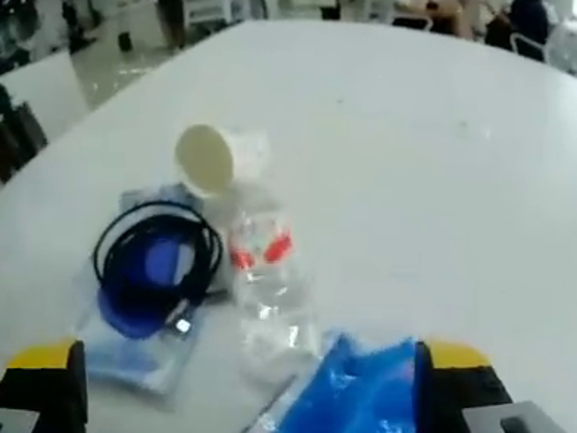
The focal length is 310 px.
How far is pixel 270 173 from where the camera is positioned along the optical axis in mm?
346

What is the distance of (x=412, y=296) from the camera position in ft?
0.755

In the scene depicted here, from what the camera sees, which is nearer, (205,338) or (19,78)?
(205,338)

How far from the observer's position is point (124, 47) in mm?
3777

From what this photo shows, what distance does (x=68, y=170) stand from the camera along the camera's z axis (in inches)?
15.89

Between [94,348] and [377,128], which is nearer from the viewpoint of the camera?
[94,348]

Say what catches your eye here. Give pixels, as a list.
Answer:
- coiled black cable [156,257]
- red band [278,248]

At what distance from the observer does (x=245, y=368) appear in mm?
201

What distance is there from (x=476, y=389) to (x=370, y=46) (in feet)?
2.459

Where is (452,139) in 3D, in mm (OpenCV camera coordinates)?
(223, -100, 369)

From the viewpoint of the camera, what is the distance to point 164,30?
2863 millimetres

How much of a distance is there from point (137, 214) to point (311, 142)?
0.732ft

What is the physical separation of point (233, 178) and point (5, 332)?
0.977 feet

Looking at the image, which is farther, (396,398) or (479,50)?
(479,50)

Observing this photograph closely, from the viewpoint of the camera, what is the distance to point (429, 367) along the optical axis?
0.085 m

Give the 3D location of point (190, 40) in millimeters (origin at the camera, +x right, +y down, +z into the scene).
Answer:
(-996, -1889, 2836)

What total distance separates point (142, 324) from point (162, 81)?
0.575m

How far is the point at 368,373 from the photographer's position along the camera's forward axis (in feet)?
0.568
